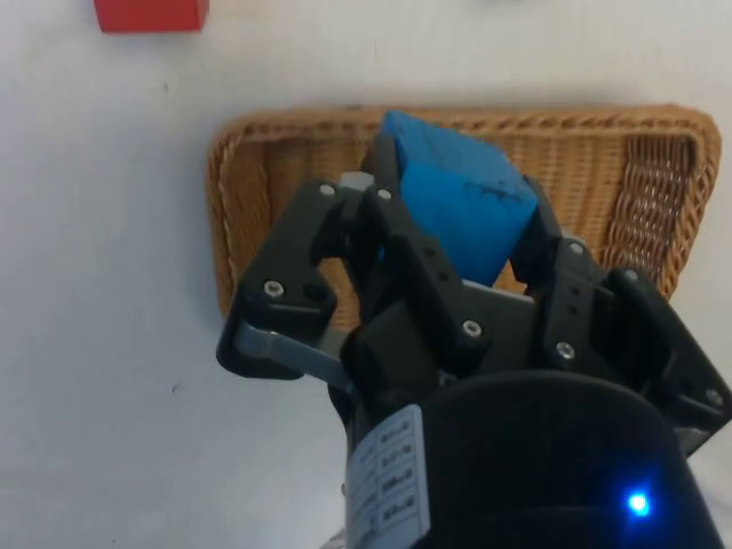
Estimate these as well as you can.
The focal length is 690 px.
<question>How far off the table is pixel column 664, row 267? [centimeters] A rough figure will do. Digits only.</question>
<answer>6</answer>
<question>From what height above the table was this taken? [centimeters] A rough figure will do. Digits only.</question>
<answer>41</answer>
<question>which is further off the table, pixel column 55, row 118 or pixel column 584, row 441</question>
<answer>pixel column 584, row 441</answer>
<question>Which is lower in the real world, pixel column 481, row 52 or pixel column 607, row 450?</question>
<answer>pixel column 481, row 52</answer>
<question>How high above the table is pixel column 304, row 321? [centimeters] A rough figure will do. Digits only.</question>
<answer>30</answer>
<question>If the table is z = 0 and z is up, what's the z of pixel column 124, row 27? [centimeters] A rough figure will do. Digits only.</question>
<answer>5</answer>
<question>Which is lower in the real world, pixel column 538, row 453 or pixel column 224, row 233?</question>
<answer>pixel column 224, row 233</answer>
